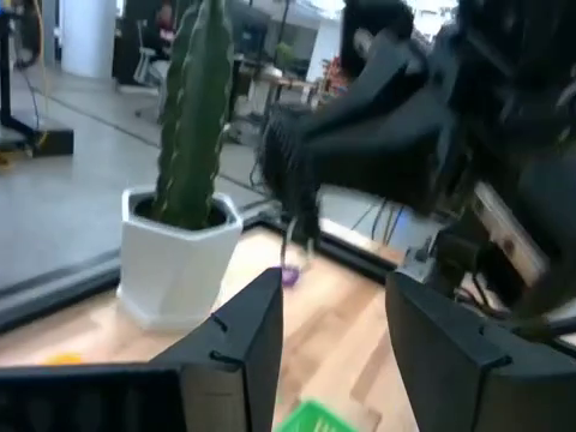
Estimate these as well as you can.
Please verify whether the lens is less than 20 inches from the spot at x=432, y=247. no
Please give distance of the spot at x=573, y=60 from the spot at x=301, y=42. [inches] A string stretched from the spot at x=573, y=60 to the spot at x=301, y=42 would measure 187.2 inches.
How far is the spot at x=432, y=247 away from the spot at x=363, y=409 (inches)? distance from the spot at x=432, y=247 to the spot at x=363, y=409 is roughly 12.6 inches
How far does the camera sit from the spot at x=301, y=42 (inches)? Along the camera's viewing axis, the spot at x=301, y=42 is 176.2 inches out.
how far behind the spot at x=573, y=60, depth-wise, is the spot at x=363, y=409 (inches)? The depth of the spot at x=363, y=409 minus the depth of the spot at x=573, y=60 comes out to 11.5 inches.
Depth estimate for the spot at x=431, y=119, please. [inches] From the lens, the spot at x=431, y=119 is about 5.9 inches away.
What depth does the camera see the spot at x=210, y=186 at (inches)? The depth of the spot at x=210, y=186 is 17.4 inches.
